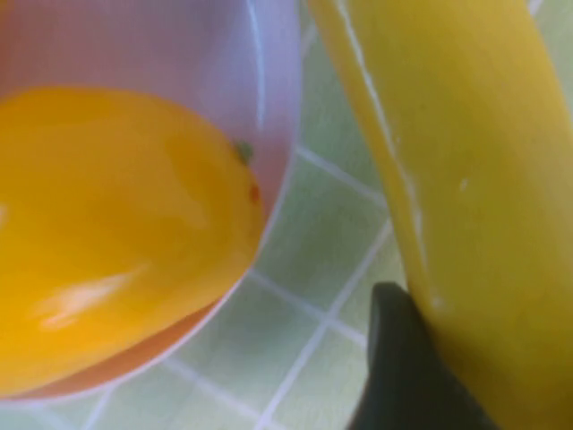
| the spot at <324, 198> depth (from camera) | 16.9 cm |
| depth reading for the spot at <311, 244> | 17.1 cm |
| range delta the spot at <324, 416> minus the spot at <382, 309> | 7.3 cm |
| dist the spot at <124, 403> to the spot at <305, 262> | 7.8 cm |
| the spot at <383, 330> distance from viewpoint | 9.5 cm |
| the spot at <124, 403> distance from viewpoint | 18.4 cm |
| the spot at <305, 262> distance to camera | 17.2 cm |
